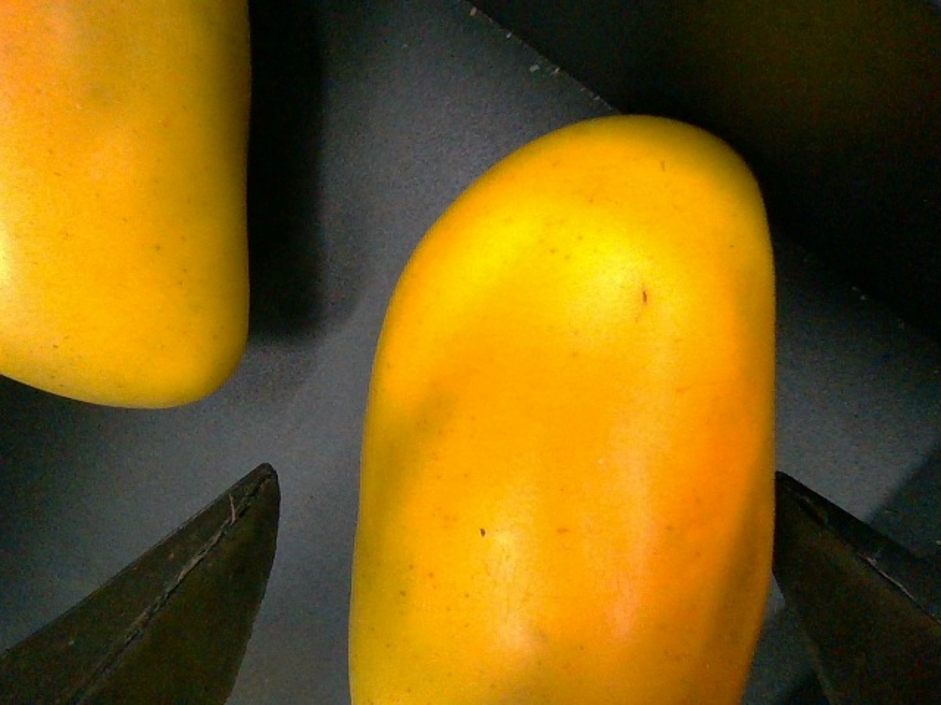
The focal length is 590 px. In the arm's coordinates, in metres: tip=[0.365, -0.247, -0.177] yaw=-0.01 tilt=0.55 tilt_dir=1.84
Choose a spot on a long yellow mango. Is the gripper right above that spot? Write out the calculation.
Long yellow mango: pixel (566, 500)
Where the gripper would land: (517, 490)
Offset right in the image ≈ 0.009 m
Offset up in the image ≈ 0.007 m
Image right, in the arm's axes = (cos(yaw), sin(yaw)) = (cos(-0.01), sin(-0.01)) = (1.000, -0.010)
Image up, in the arm's axes = (-sin(yaw), cos(yaw)) = (0.010, 1.000)
Move = offset right × image right + offset up × image up = 0.009 × (1.000, -0.010) + 0.007 × (0.010, 1.000) = (0.009, 0.007) m
New position = tip + move = (0.365, -0.247) + (0.009, 0.007) = (0.374, -0.240) m
Length of the move = √(0.009² + 0.007²) = 0.011 m
Lined up (within 0.02 m)? 0.011 < 0.02, so yes
